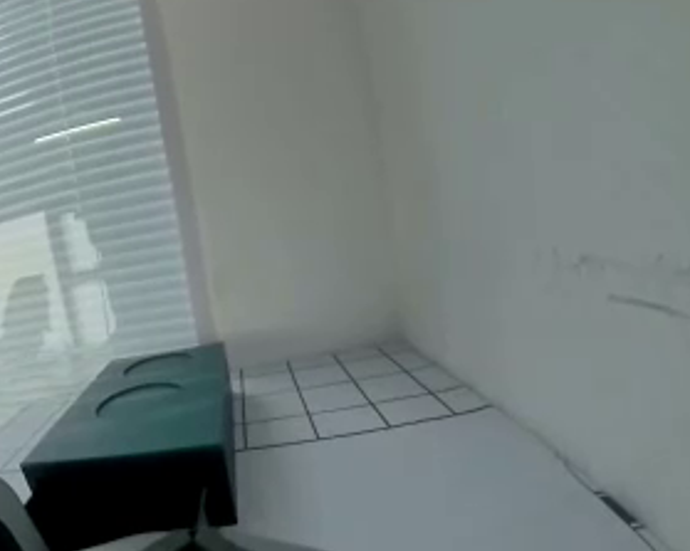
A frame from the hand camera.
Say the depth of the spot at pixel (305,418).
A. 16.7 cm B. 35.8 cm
B.
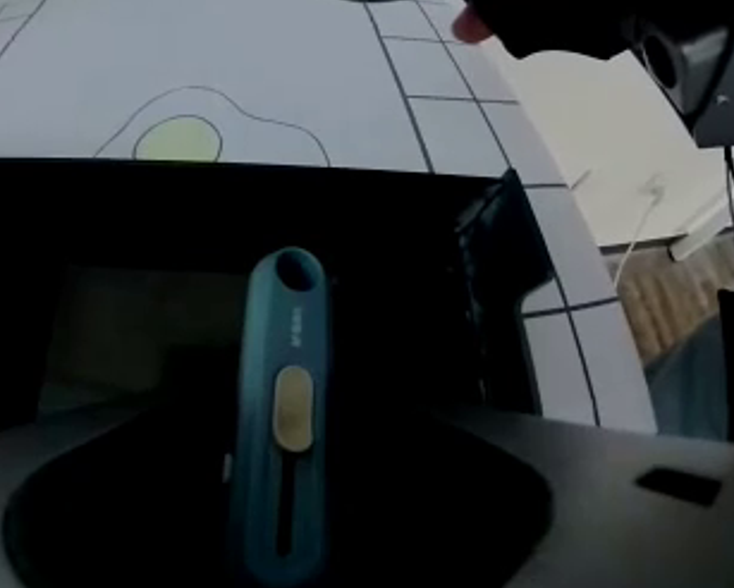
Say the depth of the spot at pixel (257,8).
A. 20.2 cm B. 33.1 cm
A.
